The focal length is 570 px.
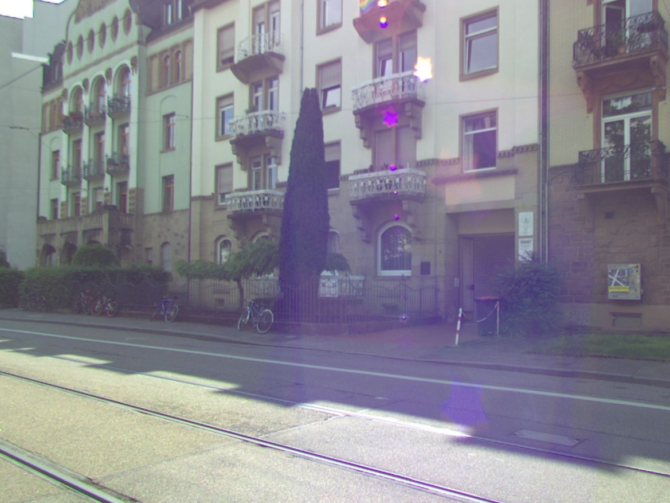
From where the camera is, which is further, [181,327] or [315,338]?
[181,327]

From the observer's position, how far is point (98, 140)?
39207 mm

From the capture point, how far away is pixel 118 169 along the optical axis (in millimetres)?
35427

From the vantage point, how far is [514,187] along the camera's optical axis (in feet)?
60.5

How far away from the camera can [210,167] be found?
101ft

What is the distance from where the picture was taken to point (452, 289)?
67.1 ft

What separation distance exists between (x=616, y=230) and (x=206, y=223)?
68.6ft

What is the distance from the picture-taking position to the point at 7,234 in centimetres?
4990

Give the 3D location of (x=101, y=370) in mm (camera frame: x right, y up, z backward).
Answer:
(-3957, -1984, -10215)

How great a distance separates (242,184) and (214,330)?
11.1 m

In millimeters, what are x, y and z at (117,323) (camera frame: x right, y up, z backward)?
(-7786, -2556, -21554)

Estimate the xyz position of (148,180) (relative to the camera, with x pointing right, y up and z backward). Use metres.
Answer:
(-10.73, 4.00, -34.76)

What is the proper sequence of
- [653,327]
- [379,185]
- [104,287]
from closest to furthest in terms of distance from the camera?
[653,327], [379,185], [104,287]

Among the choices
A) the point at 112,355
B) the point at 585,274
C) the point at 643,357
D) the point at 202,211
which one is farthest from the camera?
the point at 202,211

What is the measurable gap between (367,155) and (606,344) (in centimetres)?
1315

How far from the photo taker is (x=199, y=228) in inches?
1210

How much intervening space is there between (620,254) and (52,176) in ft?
134

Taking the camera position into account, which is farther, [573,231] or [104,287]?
[104,287]

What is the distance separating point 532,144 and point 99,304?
18.2m

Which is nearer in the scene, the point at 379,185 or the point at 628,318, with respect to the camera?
the point at 628,318

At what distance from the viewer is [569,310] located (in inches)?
673

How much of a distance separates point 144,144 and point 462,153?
21.8m

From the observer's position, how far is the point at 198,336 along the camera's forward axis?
1681 centimetres
